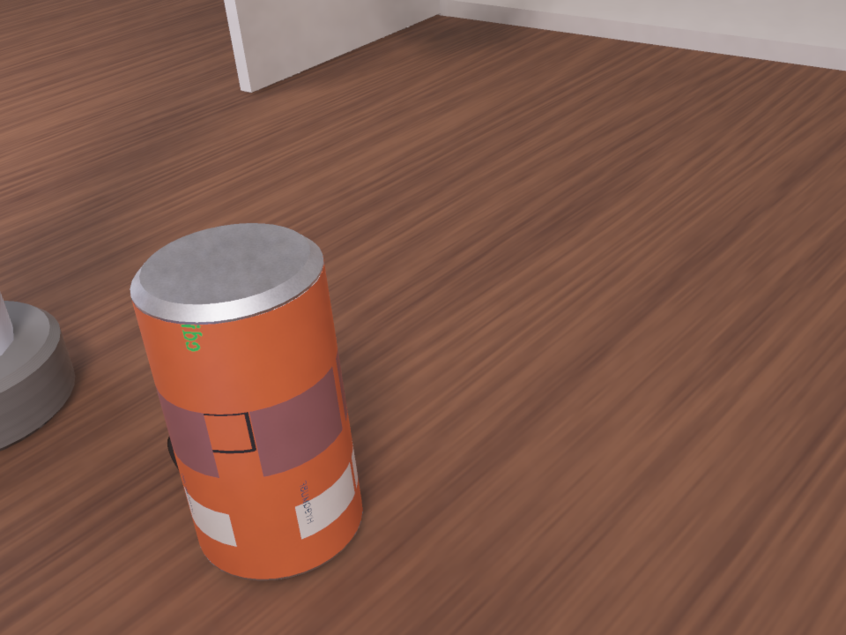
Q1. What's the as-the-crow-flies distance from pixel (568,503) to the can at (252,396) (inches)? Number only.
A1. 5.6

Q2. What's the range from the camera to the can at (252,396) (inches)? Number only.
A2. 12.8

Q3. Camera distance of pixel (568,503) (inches)? Number only.
A3. 15.6

Q4. distance from camera to pixel (326,528) (inches)? Number only.
A4. 14.4

Q5. Guess how far pixel (183,397) is from the lens. [inches] Number only.
A5. 13.0

Q6. I'm trying to figure out if pixel (434,414) or pixel (177,355) is closer to the camera. Which?
A6. pixel (177,355)

Q7. Tell me the distance from the camera to pixel (336,66). [inches] Number only.
A7. 36.7

Q8. Camera-to-pixel (305,464) range (inches)? Number only.
A8. 13.7

